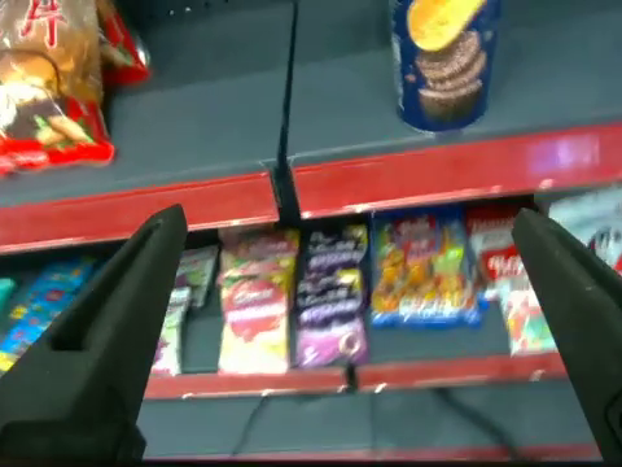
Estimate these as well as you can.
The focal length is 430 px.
depth at the point at (443, 409) = 934 mm.
the point at (621, 313) distance from viewpoint = 84 mm.
3D distance between the point at (388, 265) and the point at (425, 309) = 95 mm.
the point at (460, 136) range from camera = 302 mm.
